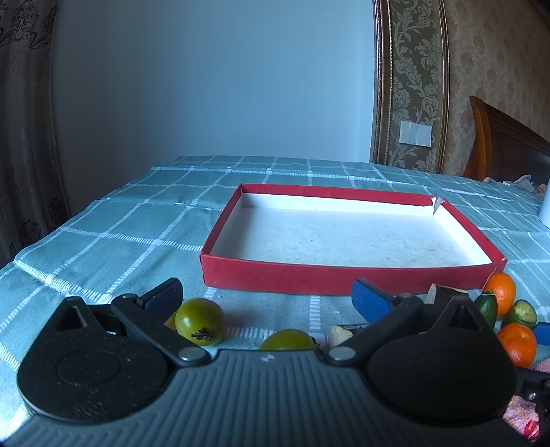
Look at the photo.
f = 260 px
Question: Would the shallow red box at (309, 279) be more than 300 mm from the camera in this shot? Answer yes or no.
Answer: No.

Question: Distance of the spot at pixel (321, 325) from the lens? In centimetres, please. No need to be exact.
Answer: I'd say 18 cm.

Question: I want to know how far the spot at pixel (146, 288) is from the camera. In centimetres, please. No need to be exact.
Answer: About 21 cm.

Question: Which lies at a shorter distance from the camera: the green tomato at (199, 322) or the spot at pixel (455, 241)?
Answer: The green tomato at (199, 322).

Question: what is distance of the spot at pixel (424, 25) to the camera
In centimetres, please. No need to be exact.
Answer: 68 cm or so.

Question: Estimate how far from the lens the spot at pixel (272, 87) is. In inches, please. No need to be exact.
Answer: It's roughly 32 in from the lens.

